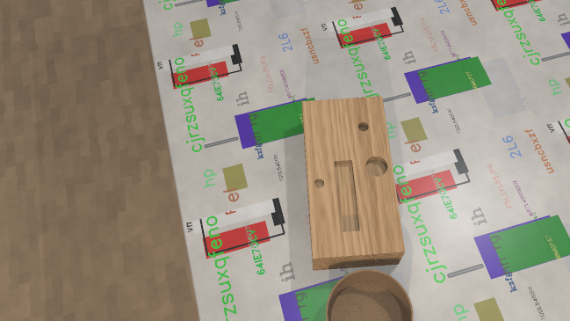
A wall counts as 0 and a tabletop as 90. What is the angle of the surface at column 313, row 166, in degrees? 90 degrees
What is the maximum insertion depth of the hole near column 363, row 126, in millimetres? 17 mm
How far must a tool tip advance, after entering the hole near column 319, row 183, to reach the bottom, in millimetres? 7 mm
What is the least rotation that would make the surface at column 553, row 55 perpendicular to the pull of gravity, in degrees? 0 degrees
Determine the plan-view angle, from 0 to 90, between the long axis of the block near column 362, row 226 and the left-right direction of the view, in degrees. 87 degrees
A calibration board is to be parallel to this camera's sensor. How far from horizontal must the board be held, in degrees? 23 degrees
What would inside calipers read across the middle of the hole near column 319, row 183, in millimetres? 12 mm
